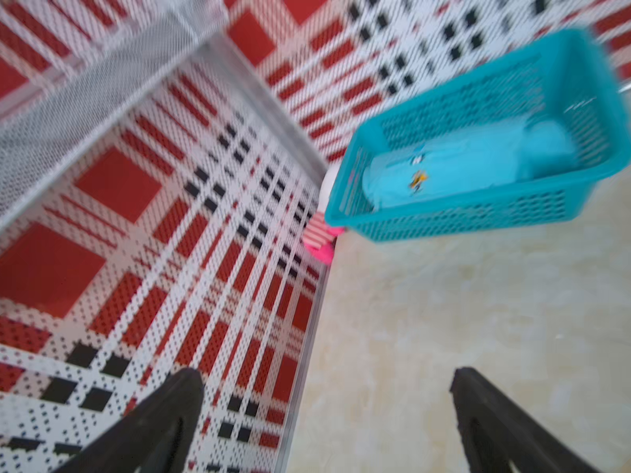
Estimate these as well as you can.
Looking through the camera, pixel 183,198 is about 39.1 centimetres away.
The estimated depth of pixel 414,214 from the camera is 34.0 centimetres.
The picture puts pixel 621,347 at a depth of 23.0 centimetres.
The picture puts pixel 109,285 at a depth of 30.6 centimetres.
Measured from the camera, pixel 368,362 is 36.9 centimetres away.
Between pixel 414,214 and pixel 368,362, the distance is 20.1 centimetres.
Pixel 353,78 lies at roughly 48.8 centimetres from the camera.
